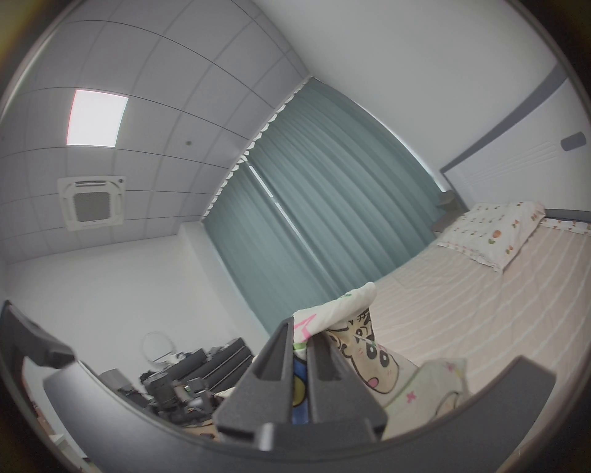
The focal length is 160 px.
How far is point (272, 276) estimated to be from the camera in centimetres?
237.8

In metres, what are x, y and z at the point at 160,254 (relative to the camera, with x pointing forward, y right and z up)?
(2.427, -2.528, -0.341)

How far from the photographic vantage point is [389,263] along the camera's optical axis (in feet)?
5.227

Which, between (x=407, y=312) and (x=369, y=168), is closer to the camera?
(x=407, y=312)

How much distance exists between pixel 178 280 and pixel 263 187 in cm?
223.5

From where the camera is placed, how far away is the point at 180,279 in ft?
8.066

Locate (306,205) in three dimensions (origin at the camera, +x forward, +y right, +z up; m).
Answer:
(1.976, 0.135, 0.394)

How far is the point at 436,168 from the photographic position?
3.593ft

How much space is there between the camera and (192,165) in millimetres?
1930

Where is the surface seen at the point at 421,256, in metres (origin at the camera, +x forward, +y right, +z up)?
(1.109, 1.050, -0.164)

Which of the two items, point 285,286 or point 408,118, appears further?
point 285,286

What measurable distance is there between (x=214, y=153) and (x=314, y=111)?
1511 mm

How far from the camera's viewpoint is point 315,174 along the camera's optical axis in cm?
186.9

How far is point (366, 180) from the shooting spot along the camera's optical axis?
1.612 meters

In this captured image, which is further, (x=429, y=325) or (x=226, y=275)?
(x=226, y=275)

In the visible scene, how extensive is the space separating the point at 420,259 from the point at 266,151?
7.567 feet

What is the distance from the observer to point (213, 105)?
139.5 centimetres

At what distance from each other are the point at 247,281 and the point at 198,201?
172.6cm

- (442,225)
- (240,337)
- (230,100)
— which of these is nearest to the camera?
(442,225)

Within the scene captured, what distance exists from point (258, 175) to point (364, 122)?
160.5 centimetres

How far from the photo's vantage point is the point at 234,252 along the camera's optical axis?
2.713m

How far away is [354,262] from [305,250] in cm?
63.4

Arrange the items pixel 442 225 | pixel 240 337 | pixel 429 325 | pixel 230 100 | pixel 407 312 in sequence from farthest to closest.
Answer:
1. pixel 240 337
2. pixel 230 100
3. pixel 442 225
4. pixel 407 312
5. pixel 429 325
